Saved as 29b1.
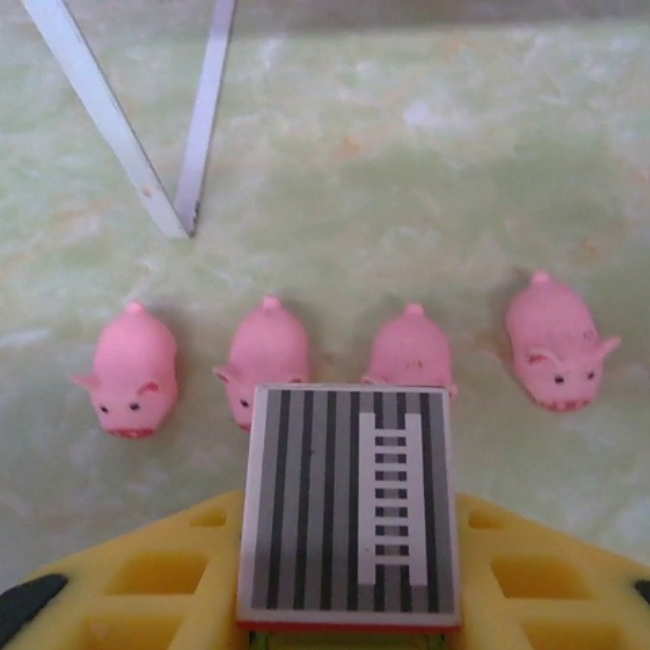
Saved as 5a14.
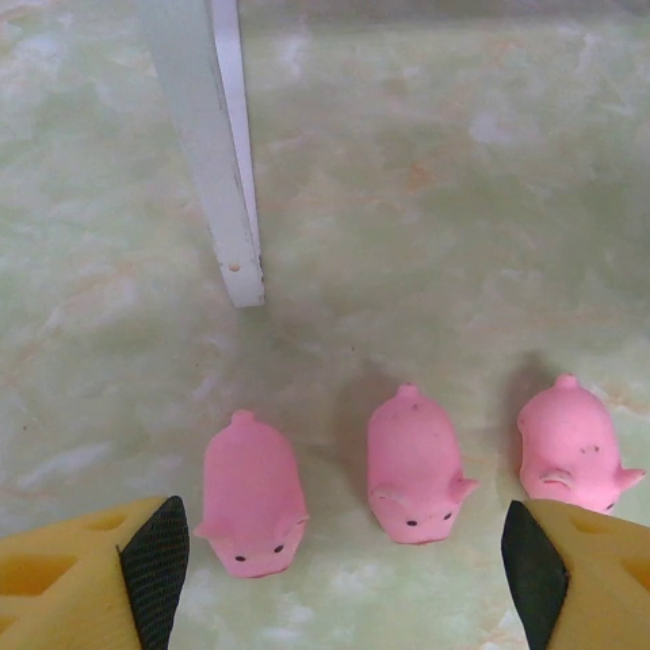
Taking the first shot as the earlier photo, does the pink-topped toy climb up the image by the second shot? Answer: No.
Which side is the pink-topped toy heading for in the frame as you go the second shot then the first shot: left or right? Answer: Right.
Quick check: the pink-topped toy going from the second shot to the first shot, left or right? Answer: Right.
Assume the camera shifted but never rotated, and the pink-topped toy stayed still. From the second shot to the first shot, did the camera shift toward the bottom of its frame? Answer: Yes.
